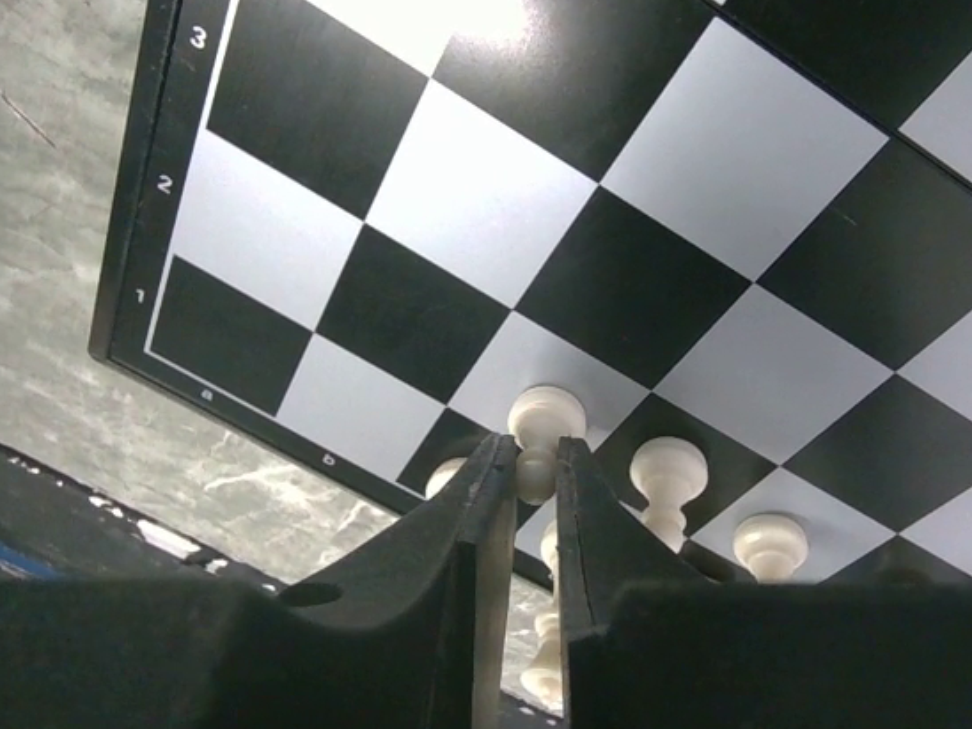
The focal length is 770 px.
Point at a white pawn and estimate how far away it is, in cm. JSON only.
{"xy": [667, 470], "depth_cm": 15.6}
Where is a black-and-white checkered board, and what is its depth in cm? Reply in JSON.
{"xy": [907, 266], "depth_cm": 12.5}
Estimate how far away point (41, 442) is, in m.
0.236
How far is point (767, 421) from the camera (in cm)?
15.1
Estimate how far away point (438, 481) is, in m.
0.173
